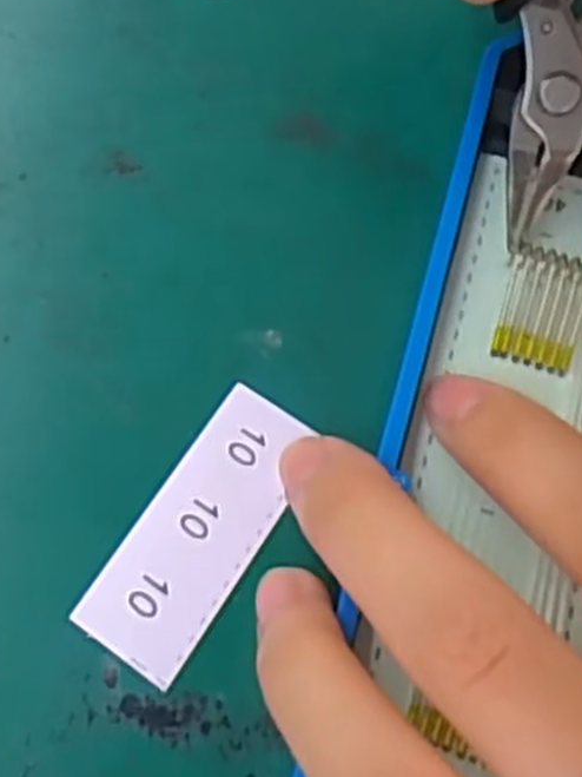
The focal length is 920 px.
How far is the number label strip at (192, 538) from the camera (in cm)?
14.5
